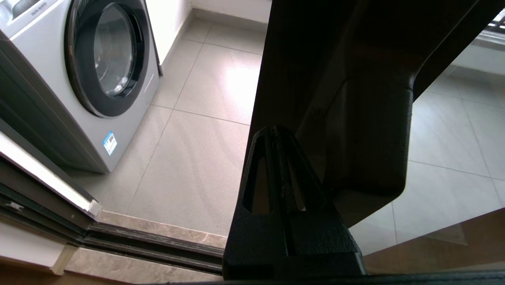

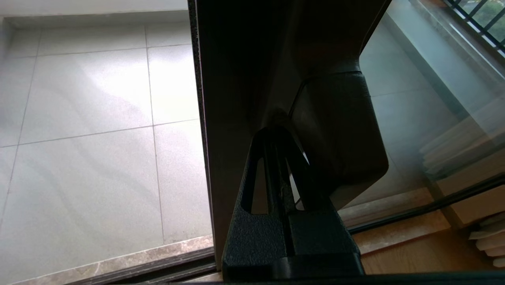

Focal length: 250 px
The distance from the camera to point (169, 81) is 1.6 m.
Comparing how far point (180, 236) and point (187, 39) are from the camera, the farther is point (187, 39).
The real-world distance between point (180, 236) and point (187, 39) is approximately 1.3 m.
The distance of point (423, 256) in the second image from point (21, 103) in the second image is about 2.3 m.
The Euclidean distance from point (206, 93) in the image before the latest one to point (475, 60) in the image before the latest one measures 2.0 m.
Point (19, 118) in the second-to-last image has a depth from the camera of 0.9 m.
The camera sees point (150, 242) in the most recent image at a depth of 1.2 m.
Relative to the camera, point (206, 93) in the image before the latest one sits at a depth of 1.6 m.
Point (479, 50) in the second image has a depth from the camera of 1.9 m.
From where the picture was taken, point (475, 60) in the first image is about 1.9 m away.
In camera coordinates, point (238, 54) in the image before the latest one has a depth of 1.8 m.
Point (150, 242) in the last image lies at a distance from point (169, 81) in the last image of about 1.0 m.
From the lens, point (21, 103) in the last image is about 1.4 m away.
